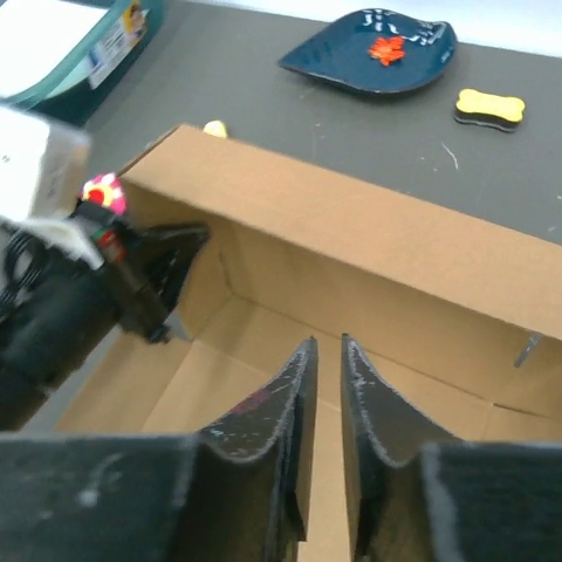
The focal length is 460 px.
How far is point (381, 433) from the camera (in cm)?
7.7
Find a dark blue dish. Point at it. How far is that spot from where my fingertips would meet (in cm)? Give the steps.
Where the fingertips would meet: pixel (329, 347), depth ≈ 14.9 cm
Dark blue dish: pixel (334, 55), depth ≈ 57.1 cm
Forward = object depth - fingertip depth = 57.1 - 14.9 = 42.2 cm
Right of the fingertips ≈ -0.4 cm
Down from the fingertips ≈ -30.8 cm
Distance = sqrt(forward^2 + right^2 + down^2) = sqrt(42.2^2 + (-0.4)^2 + (-30.8)^2) = 52.2 cm
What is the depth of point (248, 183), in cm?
26.1
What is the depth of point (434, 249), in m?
0.252
